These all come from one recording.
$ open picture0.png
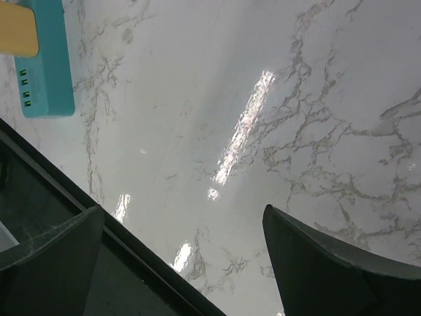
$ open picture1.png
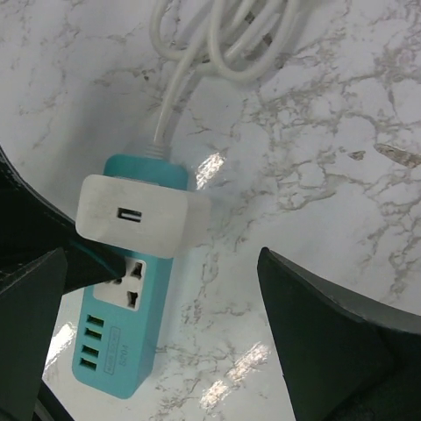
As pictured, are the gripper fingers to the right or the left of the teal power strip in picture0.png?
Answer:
Right.
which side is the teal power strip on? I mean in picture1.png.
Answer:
Left.
